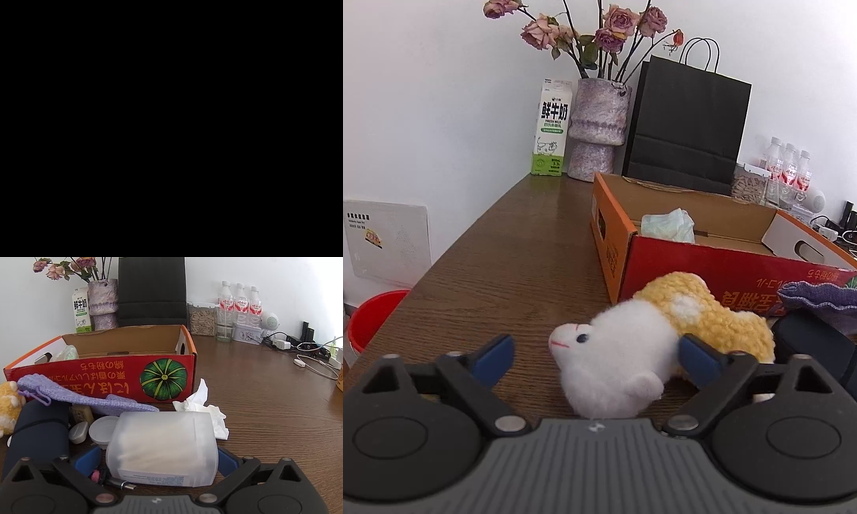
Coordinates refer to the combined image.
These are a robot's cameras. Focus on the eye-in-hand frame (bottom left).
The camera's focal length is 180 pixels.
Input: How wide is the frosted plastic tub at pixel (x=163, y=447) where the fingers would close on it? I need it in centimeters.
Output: Approximately 8.4 centimeters.
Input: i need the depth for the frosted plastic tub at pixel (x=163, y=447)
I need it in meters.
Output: The frosted plastic tub at pixel (x=163, y=447) sits about 0.130 meters away.
